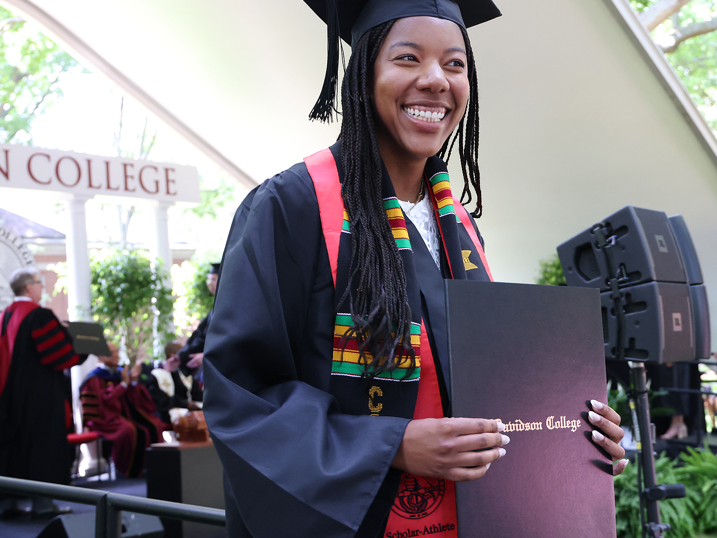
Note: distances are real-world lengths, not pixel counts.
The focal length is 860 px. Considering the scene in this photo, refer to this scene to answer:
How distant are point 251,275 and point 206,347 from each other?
116mm

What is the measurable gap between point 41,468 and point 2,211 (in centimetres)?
1955

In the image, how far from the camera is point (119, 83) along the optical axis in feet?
34.7

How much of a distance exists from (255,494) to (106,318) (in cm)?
952

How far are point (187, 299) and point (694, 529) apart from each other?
7666mm

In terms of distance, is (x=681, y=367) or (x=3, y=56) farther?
(x=3, y=56)

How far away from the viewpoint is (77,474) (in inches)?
353

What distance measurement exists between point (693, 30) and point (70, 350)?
11153 millimetres

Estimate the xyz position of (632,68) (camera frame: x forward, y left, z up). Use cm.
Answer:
(893, -281, 207)

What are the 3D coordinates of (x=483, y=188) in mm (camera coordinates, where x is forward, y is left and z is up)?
(10522, -1519, 980)

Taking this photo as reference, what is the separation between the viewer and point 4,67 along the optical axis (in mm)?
16395

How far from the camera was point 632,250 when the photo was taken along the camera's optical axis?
4316 millimetres

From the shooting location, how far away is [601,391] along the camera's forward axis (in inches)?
50.4

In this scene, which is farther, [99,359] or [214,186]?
[214,186]

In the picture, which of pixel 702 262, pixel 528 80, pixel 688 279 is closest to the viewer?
pixel 688 279

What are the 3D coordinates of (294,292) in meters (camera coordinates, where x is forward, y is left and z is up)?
(1.23, 0.09, -0.03)

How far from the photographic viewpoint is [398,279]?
123 cm

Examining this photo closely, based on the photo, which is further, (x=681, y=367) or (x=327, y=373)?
(x=681, y=367)

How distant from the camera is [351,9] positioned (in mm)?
1492

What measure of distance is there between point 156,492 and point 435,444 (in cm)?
503

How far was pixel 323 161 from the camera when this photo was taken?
136 cm

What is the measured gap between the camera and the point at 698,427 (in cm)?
898

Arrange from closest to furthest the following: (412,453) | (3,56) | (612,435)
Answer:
(412,453)
(612,435)
(3,56)
